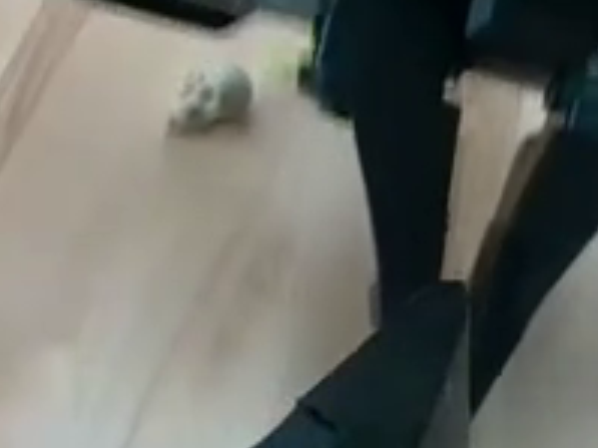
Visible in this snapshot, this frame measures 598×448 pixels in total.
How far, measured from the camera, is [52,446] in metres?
0.206

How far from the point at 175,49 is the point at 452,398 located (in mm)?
198

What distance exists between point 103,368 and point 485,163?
0.339 feet

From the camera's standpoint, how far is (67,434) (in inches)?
8.17

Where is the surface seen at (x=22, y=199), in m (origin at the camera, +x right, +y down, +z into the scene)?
(-0.062, -0.006, 0.237)

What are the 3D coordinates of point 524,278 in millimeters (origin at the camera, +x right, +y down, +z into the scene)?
(41, 10, 175)

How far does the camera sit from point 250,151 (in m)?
0.246

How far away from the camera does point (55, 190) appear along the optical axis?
23.9cm

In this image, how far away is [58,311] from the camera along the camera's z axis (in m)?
0.222

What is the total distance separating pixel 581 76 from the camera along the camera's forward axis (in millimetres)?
166

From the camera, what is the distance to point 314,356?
0.711 ft

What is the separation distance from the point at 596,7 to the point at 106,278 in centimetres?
12.3

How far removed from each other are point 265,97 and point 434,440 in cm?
19.1

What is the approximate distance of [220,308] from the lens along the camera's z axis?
0.223 metres

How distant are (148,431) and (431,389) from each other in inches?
5.46

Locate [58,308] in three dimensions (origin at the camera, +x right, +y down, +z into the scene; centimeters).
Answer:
(-5.0, 1.8, 22.2)

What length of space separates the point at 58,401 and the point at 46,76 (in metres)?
0.087

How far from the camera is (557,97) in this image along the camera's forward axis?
169 mm
